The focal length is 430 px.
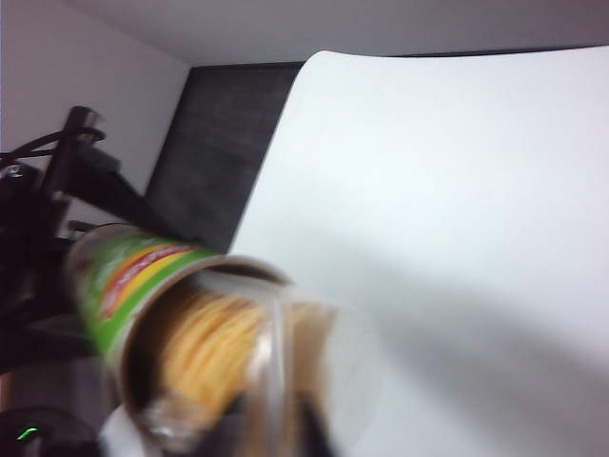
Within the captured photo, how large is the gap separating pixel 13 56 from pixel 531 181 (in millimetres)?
2577

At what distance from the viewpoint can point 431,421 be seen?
310 mm

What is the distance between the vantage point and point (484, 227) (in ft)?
1.051

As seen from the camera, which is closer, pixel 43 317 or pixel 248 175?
pixel 43 317

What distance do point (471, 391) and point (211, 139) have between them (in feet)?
7.948

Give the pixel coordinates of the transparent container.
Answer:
[285,371]

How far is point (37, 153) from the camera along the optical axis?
0.254 metres

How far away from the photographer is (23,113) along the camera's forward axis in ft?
7.341

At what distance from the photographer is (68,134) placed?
25.4 cm

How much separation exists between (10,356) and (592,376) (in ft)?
1.039

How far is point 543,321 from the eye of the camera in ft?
0.891

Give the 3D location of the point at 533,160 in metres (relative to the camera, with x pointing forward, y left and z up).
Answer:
(0.306, -0.157, 0.047)

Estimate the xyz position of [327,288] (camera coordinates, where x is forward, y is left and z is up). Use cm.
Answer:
(43.7, -1.8, -6.3)

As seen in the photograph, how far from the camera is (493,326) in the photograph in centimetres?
29.5

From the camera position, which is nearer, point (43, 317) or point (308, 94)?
point (43, 317)

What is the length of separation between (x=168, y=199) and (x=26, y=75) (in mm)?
1000

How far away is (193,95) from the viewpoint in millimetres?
2974

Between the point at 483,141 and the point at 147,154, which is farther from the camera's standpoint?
the point at 147,154
